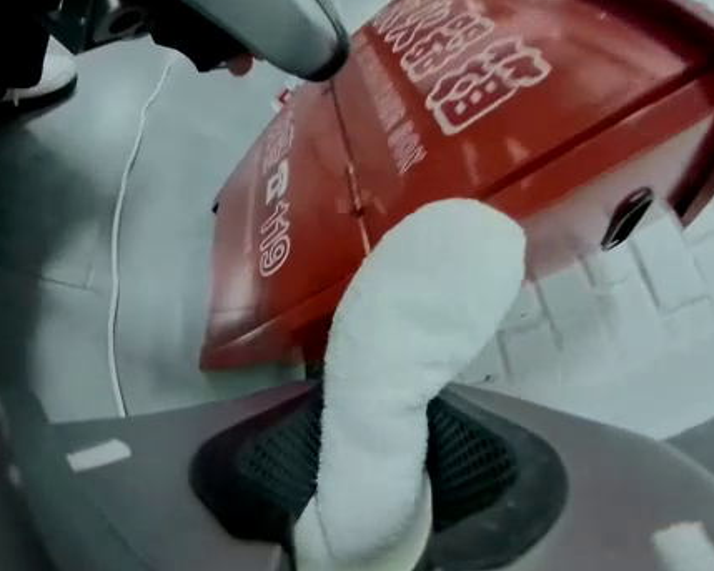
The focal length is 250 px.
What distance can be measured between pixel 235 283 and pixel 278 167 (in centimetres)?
14.1

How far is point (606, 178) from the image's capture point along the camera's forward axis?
0.224 ft

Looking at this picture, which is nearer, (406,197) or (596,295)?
(406,197)

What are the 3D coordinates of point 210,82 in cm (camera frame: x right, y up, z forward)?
(-41.8, 53.5, 51.5)

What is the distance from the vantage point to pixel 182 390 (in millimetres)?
311

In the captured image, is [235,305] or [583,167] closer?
[583,167]

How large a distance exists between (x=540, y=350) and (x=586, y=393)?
0.075 meters

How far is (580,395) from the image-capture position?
8.40 inches

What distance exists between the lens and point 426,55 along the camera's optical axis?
0.441ft

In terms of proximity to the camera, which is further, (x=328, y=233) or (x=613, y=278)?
(x=613, y=278)

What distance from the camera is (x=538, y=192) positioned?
8.5cm

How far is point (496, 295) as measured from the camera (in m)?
0.069

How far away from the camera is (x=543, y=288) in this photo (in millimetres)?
263

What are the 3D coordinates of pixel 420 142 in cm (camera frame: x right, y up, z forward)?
(3.6, 8.4, 13.0)

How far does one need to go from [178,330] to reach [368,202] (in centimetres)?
34.8

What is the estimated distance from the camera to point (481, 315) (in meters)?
0.070

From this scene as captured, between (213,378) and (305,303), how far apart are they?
0.273 metres

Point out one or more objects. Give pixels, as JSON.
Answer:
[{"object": "white cloth", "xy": [413, 323]}]
